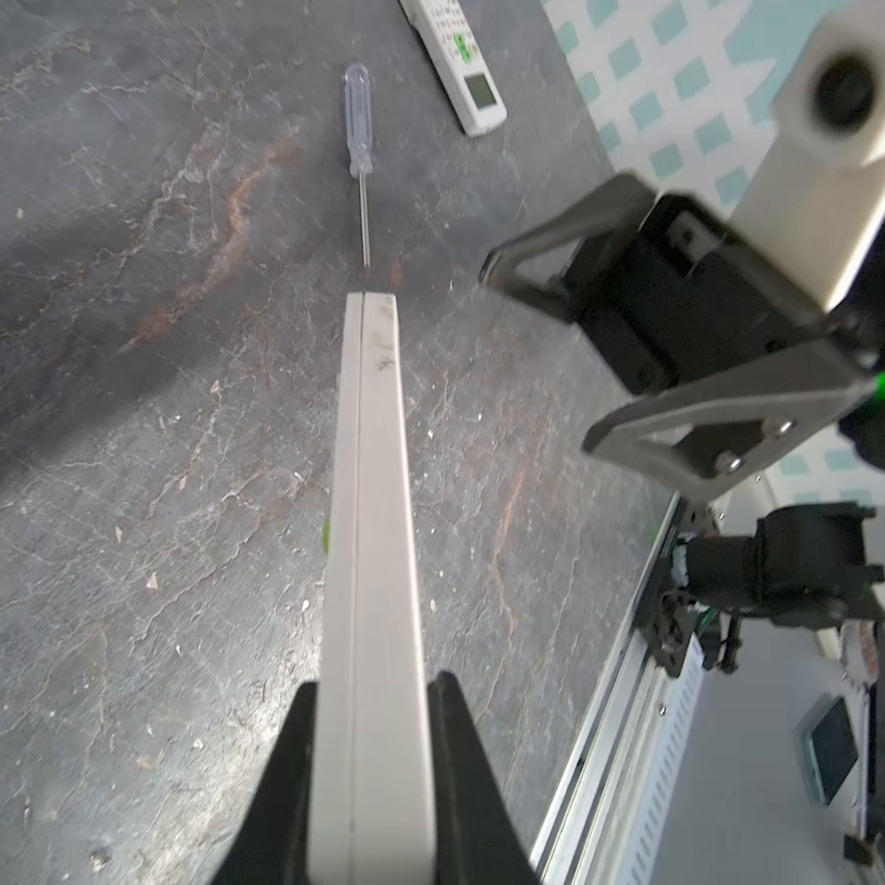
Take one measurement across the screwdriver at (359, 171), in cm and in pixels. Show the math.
Actual size ≈ 13.4 cm
Opposite edges: (356, 62), (363, 266)
Apparent size = √((363 − 356)² + (266 − 62)²) = 204 px
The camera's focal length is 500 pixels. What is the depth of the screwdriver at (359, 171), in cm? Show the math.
Distance = focal length × actual size ÷ apparent size = 500 × 13.4 ÷ 204 = 32.8 cm
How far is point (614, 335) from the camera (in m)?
0.239
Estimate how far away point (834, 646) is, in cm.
70.1
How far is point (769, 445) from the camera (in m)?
0.175
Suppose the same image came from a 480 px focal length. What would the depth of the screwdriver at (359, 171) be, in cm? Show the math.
Distance = focal length × actual size ÷ apparent size = 480 × 13.4 ÷ 204 = 31.5 cm
